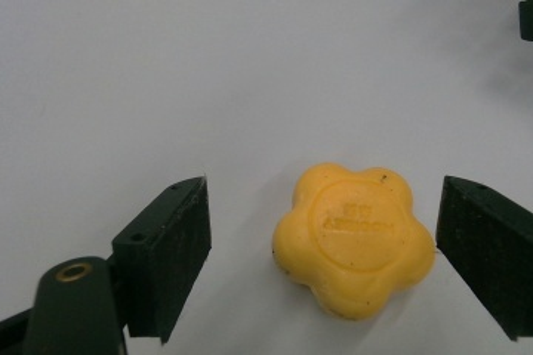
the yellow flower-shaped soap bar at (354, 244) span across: 5.9 centimeters
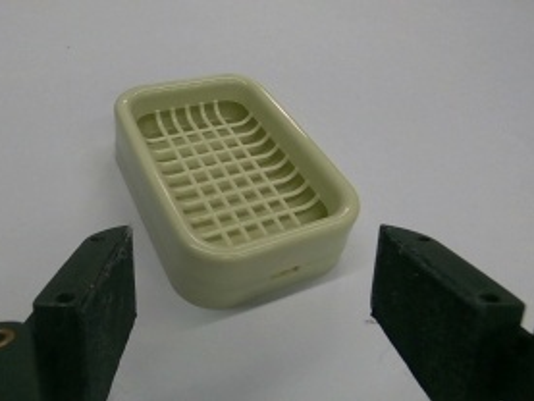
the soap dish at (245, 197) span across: 8.9 centimeters
